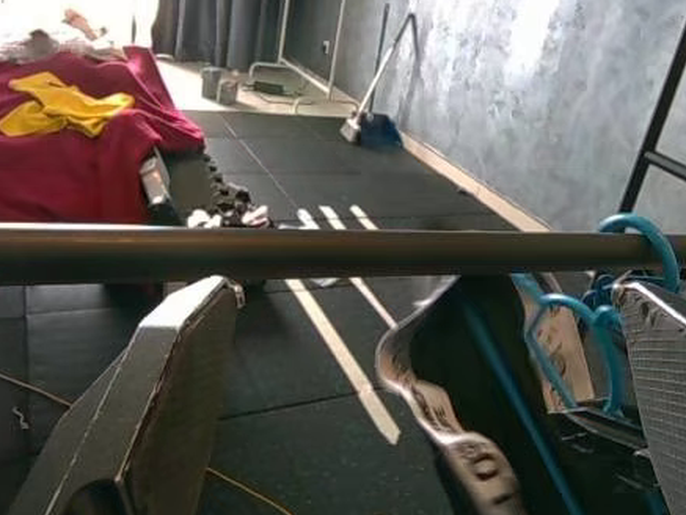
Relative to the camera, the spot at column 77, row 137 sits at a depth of 48.0 inches.
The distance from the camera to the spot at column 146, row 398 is 3.0 inches.
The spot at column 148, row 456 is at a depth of 2.9 inches.
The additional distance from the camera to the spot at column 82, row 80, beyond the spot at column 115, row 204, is 9.5 inches.
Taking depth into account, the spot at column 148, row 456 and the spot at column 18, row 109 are 53.8 inches apart.
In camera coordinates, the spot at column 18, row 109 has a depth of 49.6 inches.
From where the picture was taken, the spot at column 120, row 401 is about 3.0 inches away.
